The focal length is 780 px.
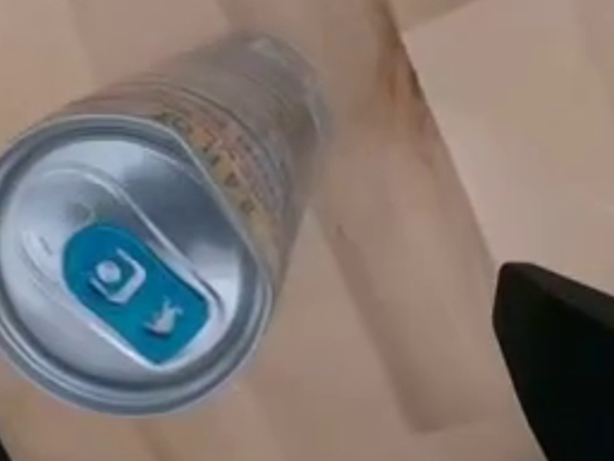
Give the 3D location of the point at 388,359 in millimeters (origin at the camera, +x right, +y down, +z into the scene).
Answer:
(25, 42, 267)

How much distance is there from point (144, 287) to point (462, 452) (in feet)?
0.610

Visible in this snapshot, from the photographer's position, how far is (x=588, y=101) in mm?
236

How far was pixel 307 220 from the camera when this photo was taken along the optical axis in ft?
0.833

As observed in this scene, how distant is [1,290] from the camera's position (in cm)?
12.2

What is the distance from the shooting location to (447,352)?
26.4 cm

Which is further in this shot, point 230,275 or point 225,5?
point 225,5

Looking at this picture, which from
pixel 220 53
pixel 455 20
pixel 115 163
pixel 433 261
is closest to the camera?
pixel 115 163

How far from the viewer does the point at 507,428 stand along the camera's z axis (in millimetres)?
271

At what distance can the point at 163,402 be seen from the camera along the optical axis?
0.127 meters

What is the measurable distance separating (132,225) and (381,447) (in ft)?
0.607

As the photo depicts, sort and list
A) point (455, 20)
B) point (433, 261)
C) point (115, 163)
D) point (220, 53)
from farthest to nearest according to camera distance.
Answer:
1. point (433, 261)
2. point (455, 20)
3. point (220, 53)
4. point (115, 163)

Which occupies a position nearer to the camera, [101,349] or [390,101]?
[101,349]

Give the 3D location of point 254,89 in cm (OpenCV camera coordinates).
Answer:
(-1.2, -3.2, 17.3)

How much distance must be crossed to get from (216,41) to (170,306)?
0.137m

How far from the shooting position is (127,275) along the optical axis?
0.117 metres

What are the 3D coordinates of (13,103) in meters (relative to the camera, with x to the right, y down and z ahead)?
(-0.100, -0.043, 0.249)

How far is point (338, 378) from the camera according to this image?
271 mm

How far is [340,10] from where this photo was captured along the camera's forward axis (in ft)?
0.762

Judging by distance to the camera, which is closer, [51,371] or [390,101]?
[51,371]

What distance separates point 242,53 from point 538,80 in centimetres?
8.8

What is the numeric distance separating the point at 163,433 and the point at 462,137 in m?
0.148

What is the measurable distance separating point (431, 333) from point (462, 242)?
0.032 metres
